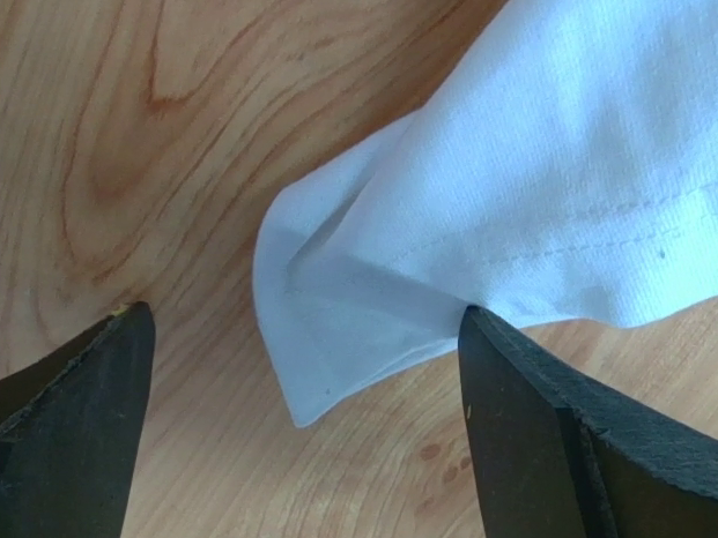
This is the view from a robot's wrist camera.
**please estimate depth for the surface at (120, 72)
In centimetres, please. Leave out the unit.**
12.6

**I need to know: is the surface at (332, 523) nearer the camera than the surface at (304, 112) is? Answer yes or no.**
No

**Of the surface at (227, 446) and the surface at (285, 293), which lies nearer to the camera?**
surface at (285, 293)

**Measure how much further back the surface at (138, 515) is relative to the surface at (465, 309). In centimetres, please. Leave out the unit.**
3.0

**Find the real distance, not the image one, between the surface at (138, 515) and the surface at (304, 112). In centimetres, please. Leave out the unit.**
10.5

